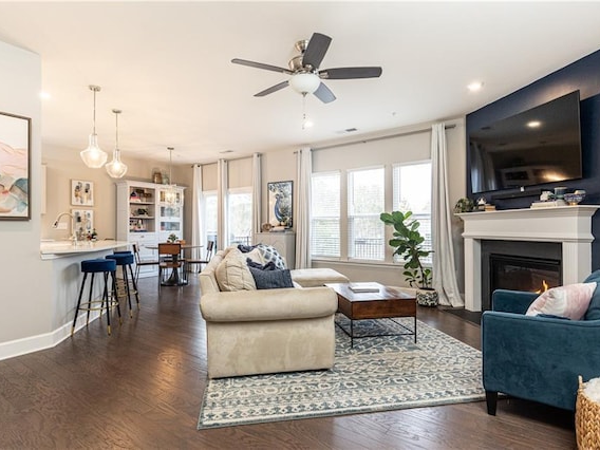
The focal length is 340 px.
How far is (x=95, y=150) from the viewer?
161 inches

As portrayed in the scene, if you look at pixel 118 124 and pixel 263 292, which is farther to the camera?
pixel 118 124

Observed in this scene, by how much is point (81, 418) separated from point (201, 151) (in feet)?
19.8

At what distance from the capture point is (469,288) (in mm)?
4785

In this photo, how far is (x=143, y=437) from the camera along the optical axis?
1875 mm

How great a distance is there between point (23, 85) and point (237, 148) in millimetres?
4155

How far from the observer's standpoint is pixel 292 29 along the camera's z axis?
2784 millimetres

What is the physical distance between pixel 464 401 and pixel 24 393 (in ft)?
9.98

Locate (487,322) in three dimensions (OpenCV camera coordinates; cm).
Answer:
(117, 61, 215)

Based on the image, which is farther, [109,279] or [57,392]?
[109,279]

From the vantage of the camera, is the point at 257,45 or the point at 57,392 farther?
the point at 257,45

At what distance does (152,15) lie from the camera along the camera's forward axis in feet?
8.49

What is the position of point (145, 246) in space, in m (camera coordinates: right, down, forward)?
(-3.56, 0.50, 7.71)

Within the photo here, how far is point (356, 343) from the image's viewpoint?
339 centimetres

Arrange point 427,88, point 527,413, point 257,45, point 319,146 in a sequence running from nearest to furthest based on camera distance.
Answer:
point 527,413
point 257,45
point 427,88
point 319,146

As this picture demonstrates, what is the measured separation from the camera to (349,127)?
18.5 ft

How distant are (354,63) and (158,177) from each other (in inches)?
245

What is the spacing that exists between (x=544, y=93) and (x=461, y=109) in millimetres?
1112

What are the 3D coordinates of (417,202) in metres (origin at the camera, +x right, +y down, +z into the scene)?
(1.93, -0.37, 5.62)

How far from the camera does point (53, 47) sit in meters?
3.01

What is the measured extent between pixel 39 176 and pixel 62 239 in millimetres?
4154

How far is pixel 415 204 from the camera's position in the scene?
18.5 ft

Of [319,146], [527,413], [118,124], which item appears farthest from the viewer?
[319,146]
